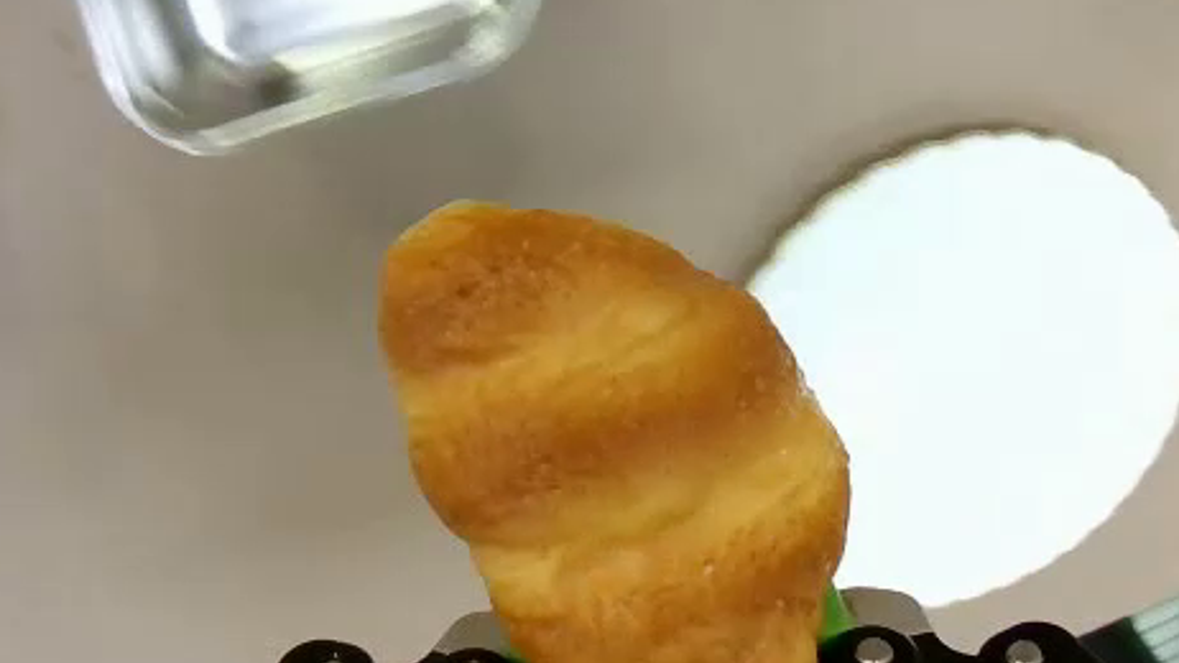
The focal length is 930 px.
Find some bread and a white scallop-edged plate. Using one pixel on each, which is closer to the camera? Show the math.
Bread: pixel (629, 455), depth ≈ 10.2 cm
White scallop-edged plate: pixel (986, 309), depth ≈ 35.2 cm
Depths: 10.2 < 35.2
Closer: bread
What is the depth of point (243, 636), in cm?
39.1
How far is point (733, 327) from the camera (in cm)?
10.8
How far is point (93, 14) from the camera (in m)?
0.223
